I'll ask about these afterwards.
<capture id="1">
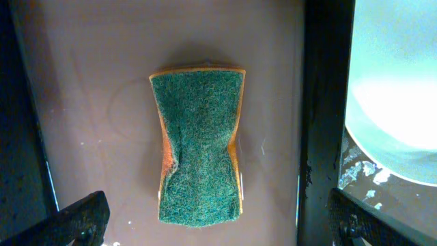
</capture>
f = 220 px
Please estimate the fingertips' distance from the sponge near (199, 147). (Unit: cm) 3.9
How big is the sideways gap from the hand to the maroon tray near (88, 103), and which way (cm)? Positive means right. -8.4
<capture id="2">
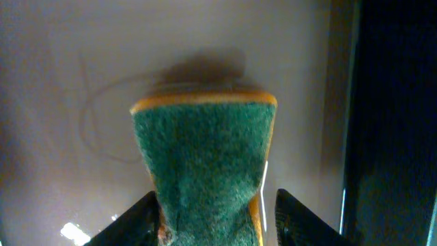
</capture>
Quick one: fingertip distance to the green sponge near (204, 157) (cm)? 2.7
